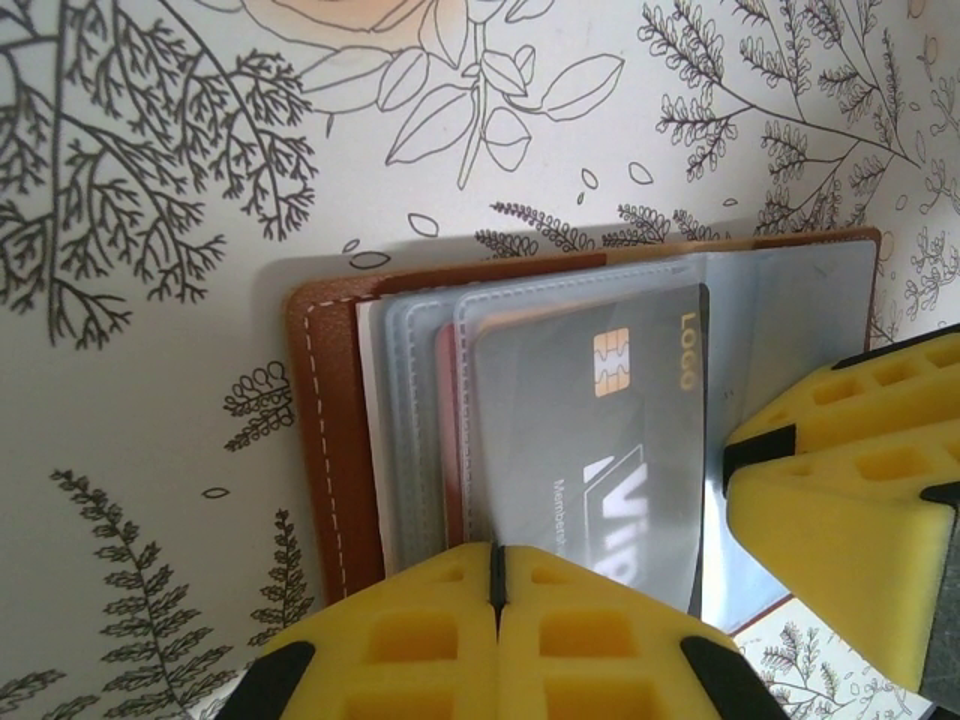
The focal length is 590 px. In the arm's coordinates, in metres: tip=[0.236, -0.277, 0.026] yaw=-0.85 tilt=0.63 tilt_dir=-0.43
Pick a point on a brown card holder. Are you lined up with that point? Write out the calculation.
Brown card holder: pixel (321, 306)
Going straight down, the gripper lands at: (452, 539)
Offset right in the image: about -0.021 m
Offset up in the image: about 0.044 m
Image right, in the arm's axes = (cos(yaw), sin(yaw)) = (cos(-0.85), sin(-0.85)) = (0.660, -0.751)
Image up, in the arm's axes = (-sin(yaw), cos(yaw)) = (0.751, 0.660)
Move = offset right * image right + offset up * image up = -0.021 * (0.660, -0.751) + 0.044 * (0.751, 0.660) = (0.019, 0.045) m
Goal = tip + move = (0.236, -0.277) + (0.019, 0.045) = (0.255, -0.232) m
Length of the move = sqrt(0.019^2 + 0.045^2) = 0.049 m
Lined up (within 0.02 m)? 0.049 >= 0.02, so no
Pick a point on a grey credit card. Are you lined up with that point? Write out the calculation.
Grey credit card: pixel (588, 393)
Going straight down, the gripper lands at: (452, 539)
Offset right in the image: about 0.021 m
Offset up in the image: about 0.027 m
Image right, in the arm's axes = (cos(yaw), sin(yaw)) = (cos(-0.85), sin(-0.85)) = (0.660, -0.751)
Image up, in the arm's axes = (-sin(yaw), cos(yaw)) = (0.751, 0.660)
Move = offset right * image right + offset up * image up = 0.021 * (0.660, -0.751) + 0.027 * (0.751, 0.660) = (0.034, 0.002) m
Goal = tip + move = (0.236, -0.277) + (0.034, 0.002) = (0.270, -0.275) m
Length of the move = sqrt(0.034^2 + 0.002^2) = 0.034 m
Lined up (within 0.02 m)? 0.034 >= 0.02, so no
